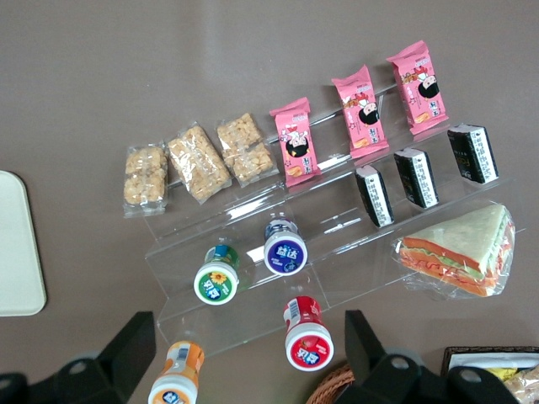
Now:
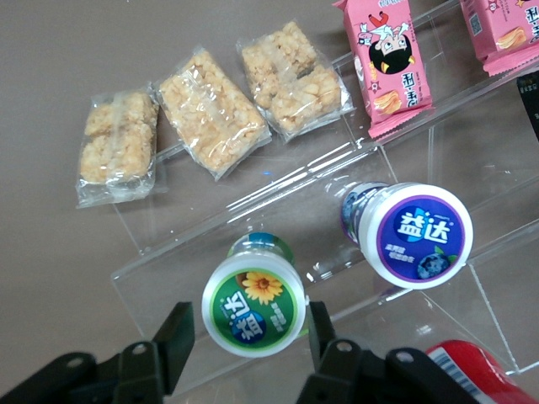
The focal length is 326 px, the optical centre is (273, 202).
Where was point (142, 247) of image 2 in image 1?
[157, 237]
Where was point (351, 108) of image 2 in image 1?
[276, 171]
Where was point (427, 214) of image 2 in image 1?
[288, 247]
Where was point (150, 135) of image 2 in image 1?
[164, 174]
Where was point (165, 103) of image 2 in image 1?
[172, 155]
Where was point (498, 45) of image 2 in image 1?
[354, 145]
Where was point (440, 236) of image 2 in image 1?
[293, 256]
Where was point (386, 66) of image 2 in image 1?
[294, 153]
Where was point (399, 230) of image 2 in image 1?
[277, 252]
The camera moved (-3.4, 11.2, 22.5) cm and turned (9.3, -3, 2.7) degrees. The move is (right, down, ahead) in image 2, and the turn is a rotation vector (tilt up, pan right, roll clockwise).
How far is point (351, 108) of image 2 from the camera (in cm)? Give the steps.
In image 1: (276, 171)
Lens distortion: small
Without the rotation = (276, 171) rotated by (-9.3, 3, -2.7) degrees = (293, 224)
Shift in y = 224 - 108 = 116 px
Pixels from centre = 224 - 202 = 22 px
Depth = (focal length · move down - pixels from centre · move ahead) / shift = (326 · 11.2 - 22 · 22.5) / 116 = (3651.2 - 495) / 116 = 3156.2 / 116 = 27.2 cm
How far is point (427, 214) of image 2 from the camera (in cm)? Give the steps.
In image 1: (288, 247)
Lens distortion: small
Without the rotation = (288, 247) rotated by (-9.3, 3, -2.7) degrees = (310, 302)
Shift in x = 310 - 427 = -117 px
Pixels from centre = 310 - 273 = 37 px
Depth = (focal length · move right - pixels from centre · move ahead) / shift = (326 · (-3.4) - 37 · 22.5) / (-117) = (-1108.4 - 832.5) / (-117) = -1940.9 / (-117) = 16.6 cm
